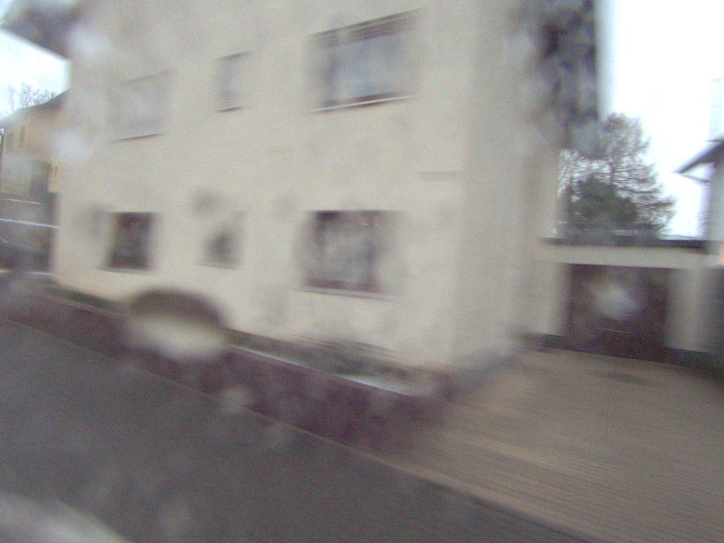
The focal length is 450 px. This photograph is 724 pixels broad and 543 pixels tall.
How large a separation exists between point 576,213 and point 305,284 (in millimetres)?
41328

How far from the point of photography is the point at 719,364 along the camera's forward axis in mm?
9615

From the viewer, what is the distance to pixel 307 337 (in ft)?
21.1

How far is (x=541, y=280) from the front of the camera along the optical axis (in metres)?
11.7

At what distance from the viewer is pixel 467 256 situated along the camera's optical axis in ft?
17.8

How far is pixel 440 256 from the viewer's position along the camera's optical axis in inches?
219

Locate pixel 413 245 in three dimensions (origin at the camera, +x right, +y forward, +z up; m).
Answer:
(0.65, 5.75, 0.33)

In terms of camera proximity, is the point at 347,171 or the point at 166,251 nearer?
the point at 347,171

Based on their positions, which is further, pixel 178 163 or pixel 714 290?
pixel 714 290

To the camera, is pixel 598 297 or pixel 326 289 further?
pixel 598 297

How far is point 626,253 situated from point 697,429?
651 centimetres

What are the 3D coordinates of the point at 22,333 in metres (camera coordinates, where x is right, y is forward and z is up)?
(-4.98, 6.28, -0.87)

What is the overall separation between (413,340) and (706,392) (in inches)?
231

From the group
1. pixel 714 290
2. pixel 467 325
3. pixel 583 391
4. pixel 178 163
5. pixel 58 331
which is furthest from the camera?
pixel 714 290

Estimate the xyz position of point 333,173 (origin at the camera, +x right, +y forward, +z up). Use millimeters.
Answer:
(-412, 6356, 1344)

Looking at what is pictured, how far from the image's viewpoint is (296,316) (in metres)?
6.51

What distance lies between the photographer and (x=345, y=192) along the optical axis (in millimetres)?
6240

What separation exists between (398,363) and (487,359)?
142 centimetres

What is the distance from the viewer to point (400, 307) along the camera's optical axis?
19.0ft

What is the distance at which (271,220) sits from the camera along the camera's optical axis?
6822 millimetres

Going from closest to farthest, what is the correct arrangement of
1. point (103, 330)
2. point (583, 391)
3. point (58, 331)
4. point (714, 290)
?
point (103, 330) → point (58, 331) → point (583, 391) → point (714, 290)

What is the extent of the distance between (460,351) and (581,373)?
14.3 feet

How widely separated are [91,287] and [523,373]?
8623mm
